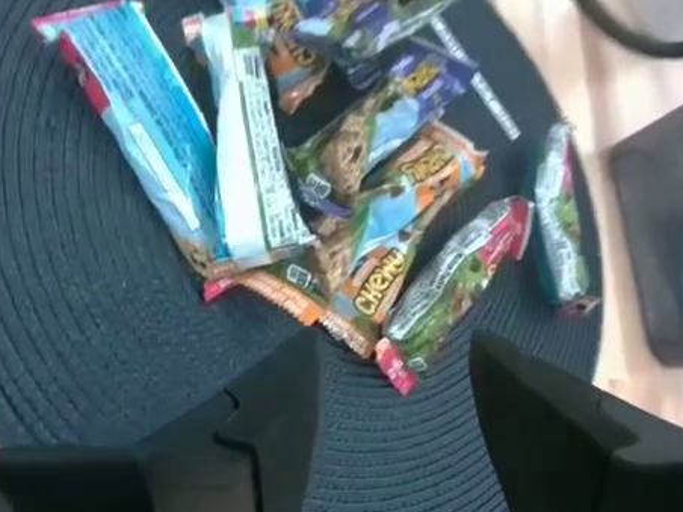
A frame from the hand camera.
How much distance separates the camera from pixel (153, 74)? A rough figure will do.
approx. 19 centimetres
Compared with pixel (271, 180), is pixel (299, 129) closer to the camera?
no
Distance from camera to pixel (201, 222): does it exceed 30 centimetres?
no
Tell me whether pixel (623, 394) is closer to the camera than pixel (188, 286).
no
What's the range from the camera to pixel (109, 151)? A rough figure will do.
approx. 20 centimetres
